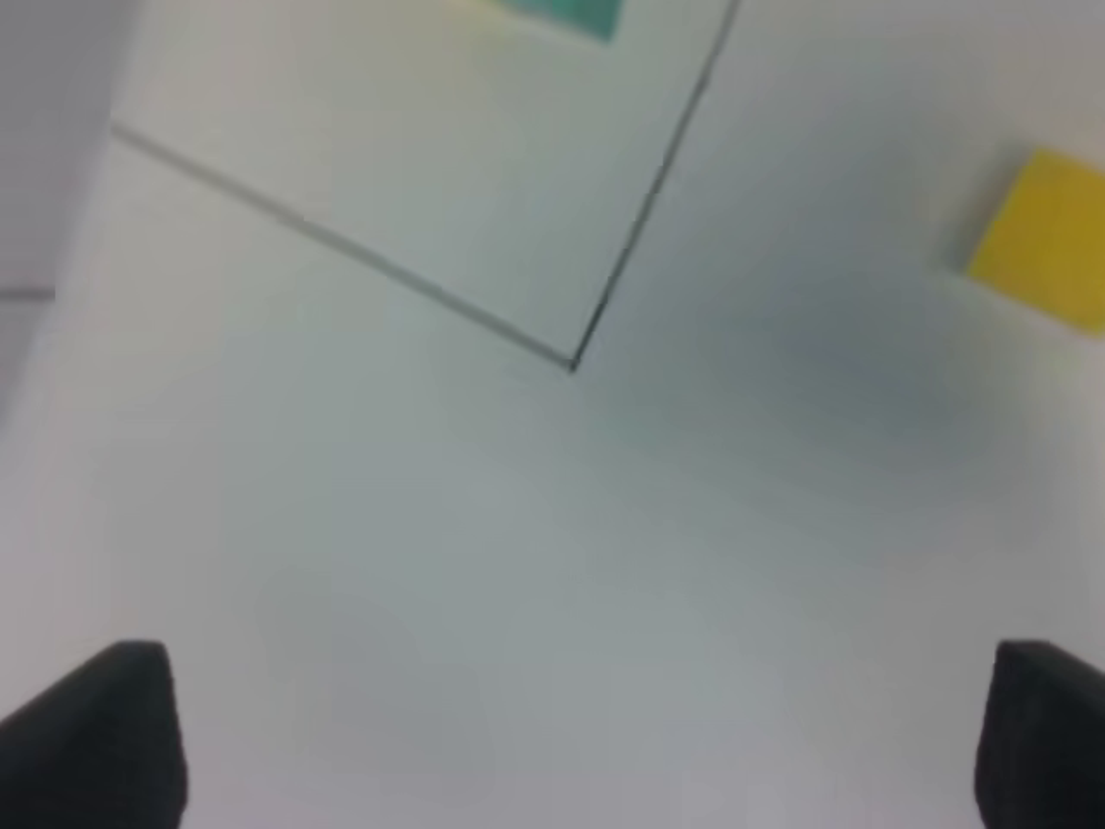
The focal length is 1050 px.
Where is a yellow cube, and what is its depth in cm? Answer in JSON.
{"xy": [1045, 259], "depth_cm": 33.5}
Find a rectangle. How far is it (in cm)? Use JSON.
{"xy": [574, 361], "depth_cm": 40.4}
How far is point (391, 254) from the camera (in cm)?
44.3
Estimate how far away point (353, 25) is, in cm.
43.8
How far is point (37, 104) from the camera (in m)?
0.470
